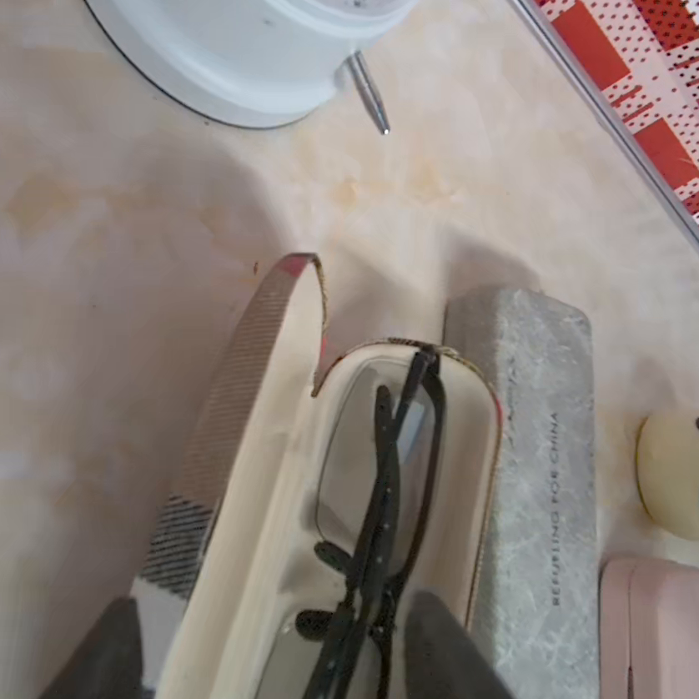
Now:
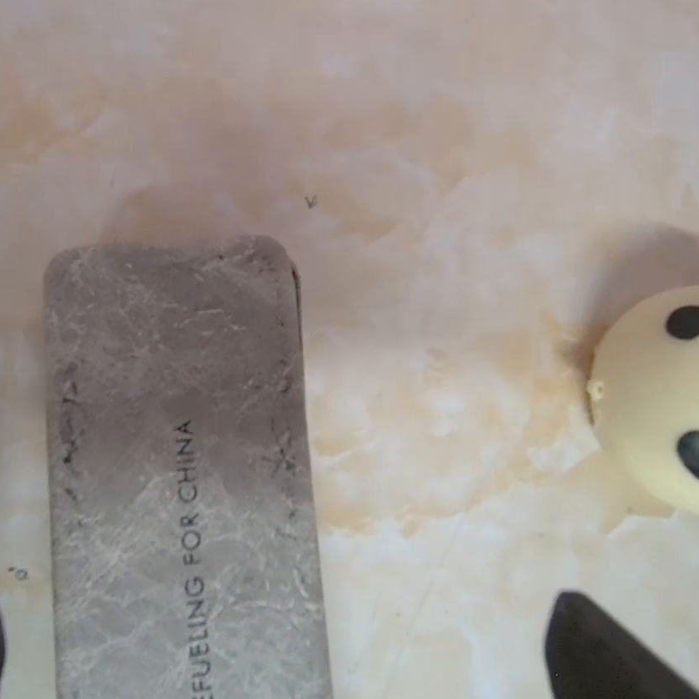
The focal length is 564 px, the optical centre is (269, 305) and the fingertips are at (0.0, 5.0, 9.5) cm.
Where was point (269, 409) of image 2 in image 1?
[585, 417]
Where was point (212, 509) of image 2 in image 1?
[563, 470]
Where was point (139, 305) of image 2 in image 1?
[540, 331]
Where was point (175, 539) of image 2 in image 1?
[549, 484]
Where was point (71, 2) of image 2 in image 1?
[450, 107]
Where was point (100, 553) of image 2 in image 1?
[521, 483]
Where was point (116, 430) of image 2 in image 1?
[528, 407]
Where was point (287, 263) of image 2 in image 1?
[591, 331]
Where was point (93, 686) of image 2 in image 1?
[515, 569]
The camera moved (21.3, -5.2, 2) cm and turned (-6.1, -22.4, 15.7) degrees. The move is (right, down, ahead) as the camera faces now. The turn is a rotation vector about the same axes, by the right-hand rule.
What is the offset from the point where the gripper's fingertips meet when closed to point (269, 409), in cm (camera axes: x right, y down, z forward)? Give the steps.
In image 1: (585, 417)
Lens distortion: small
With the camera's turn undone = (585, 417) rotated by (6.1, 22.4, -15.7) degrees = (995, 225)
Shift in x = 995 - 269 = 726 px
Pixels from centre = 995 - 269 = 726 px
Depth = (focal length × move right - pixels from centre × move ahead) / shift = (564 × 21.3 - 726 × 2) / 726 = (12013.2 - 1452) / 726 = 10561.2 / 726 = 14.5 cm
Right of the camera ≈ 0.0 cm
Down from the camera ≈ 2.5 cm
Offset = (right, down, depth) - fingertips = (0.0, 2.5, 14.5) - (0.0, 5.0, 9.5) = (0.0, -2.5, 5.0) cm
If I closed now, would that point be between the fingertips? no
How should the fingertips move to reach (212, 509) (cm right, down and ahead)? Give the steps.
In image 1: (563, 470)
Lens distortion: small
With the camera's turn undone = (563, 470) rotated by (6.1, 22.4, -15.7) degrees = (969, 304)
Shift in x = 969 - 212 = 757 px
Pixels from centre = 969 - 269 = 700 px
Depth = (focal length × move right - pixels from centre × move ahead) / shift = (564 × 21.3 - 700 × 2) / 757 = (12013.2 - 1400) / 757 = 10613.2 / 757 = 14.0 cm
Right of the camera ≈ -1.4 cm
Down from the camera ≈ 4.7 cm
Offset = (right, down, depth) - fingertips = (-1.4, 4.7, 14.0) - (0.0, 5.0, 9.5) = (-1.4, -0.3, 4.5) cm
If I closed now, would that point be between the fingertips? no
